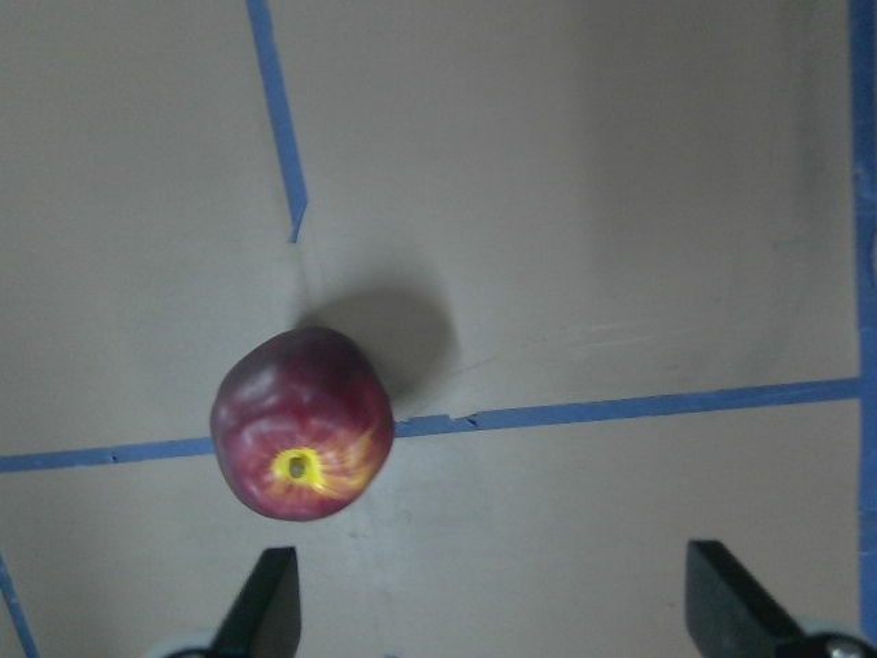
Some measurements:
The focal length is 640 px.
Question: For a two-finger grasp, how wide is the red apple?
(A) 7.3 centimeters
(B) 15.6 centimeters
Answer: A

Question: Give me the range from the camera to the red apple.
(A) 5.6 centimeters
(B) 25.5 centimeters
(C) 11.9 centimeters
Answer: B

